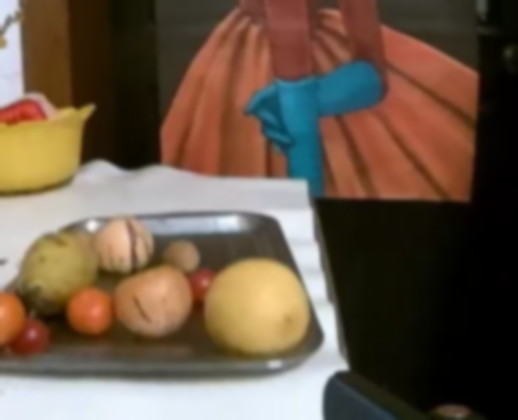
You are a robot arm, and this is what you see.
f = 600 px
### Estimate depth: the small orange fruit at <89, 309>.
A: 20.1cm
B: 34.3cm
B

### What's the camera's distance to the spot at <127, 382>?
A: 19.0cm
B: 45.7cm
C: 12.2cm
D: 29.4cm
D

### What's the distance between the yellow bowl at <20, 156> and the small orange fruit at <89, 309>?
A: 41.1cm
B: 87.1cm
A

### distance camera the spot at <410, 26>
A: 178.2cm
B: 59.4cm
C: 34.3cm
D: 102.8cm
D

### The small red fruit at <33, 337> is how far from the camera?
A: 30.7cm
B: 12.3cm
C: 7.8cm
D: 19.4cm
A

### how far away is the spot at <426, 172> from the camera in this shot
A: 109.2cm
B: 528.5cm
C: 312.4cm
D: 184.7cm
A

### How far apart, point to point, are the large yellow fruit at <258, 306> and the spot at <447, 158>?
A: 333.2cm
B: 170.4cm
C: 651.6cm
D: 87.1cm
D

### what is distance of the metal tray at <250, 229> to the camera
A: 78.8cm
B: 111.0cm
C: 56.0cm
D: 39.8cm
C

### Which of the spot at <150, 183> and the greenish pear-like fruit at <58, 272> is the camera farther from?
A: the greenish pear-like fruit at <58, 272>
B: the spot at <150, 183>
B

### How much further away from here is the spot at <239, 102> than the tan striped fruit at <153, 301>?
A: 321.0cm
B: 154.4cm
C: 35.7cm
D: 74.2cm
D

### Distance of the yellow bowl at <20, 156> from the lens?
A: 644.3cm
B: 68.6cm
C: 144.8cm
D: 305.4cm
B

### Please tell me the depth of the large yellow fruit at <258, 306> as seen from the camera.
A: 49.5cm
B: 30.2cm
B

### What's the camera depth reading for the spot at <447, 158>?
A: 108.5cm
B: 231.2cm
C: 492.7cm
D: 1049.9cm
A

